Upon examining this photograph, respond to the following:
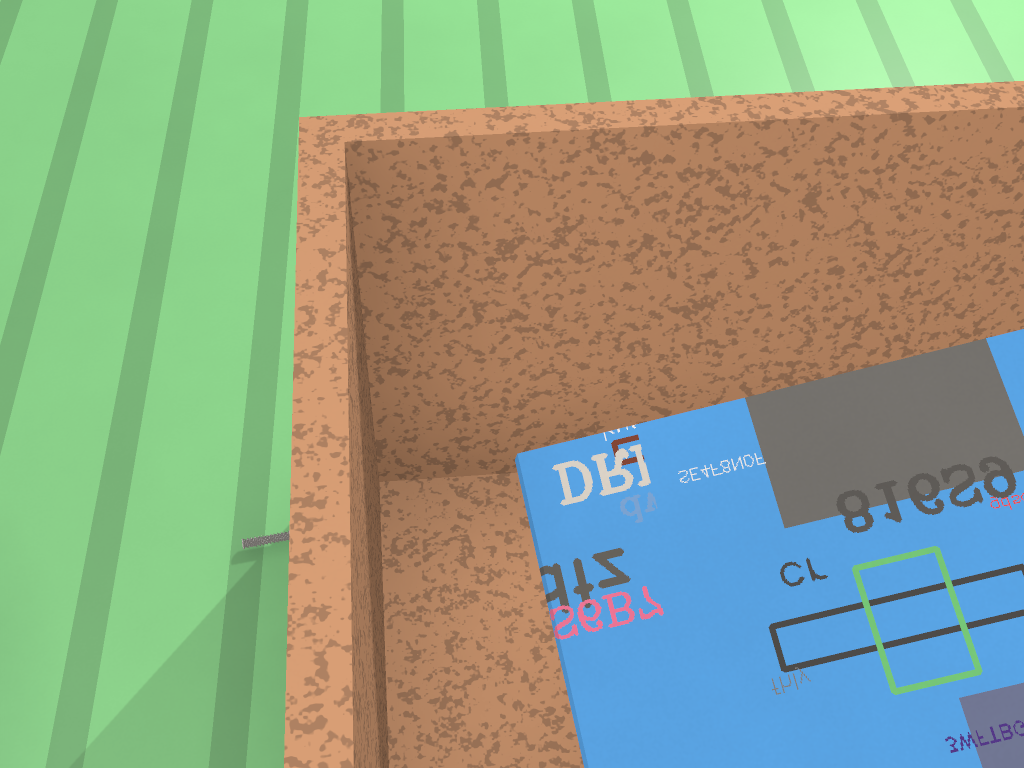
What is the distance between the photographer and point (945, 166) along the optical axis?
32.3cm

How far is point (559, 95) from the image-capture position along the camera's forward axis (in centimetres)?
52.1

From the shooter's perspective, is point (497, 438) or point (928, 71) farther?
point (928, 71)

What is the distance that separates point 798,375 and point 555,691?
0.350ft

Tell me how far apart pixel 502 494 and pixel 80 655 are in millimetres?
118

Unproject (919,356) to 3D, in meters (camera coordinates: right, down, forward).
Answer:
(0.078, -0.005, 0.263)

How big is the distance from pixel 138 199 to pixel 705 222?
23.1 cm

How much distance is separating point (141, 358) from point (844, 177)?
0.221 m

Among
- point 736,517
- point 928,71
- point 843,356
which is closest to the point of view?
point 736,517

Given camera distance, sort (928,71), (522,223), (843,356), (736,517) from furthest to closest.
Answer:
(928,71) > (843,356) > (522,223) > (736,517)

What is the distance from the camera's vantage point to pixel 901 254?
34.2 cm

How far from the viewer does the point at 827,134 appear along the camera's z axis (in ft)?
1.027

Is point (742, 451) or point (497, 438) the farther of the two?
point (497, 438)

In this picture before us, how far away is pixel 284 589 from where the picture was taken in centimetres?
36.6

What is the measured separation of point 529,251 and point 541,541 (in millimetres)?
94

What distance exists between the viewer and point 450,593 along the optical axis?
36.1 centimetres

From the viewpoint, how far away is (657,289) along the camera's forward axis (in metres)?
0.343

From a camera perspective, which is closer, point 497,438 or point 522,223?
point 522,223

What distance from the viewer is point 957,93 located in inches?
12.44

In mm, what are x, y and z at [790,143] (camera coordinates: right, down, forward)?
(63, -55, 314)

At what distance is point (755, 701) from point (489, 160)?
0.134m

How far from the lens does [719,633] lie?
248mm

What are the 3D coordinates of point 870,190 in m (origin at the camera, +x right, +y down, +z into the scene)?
(0.085, -0.046, 0.326)
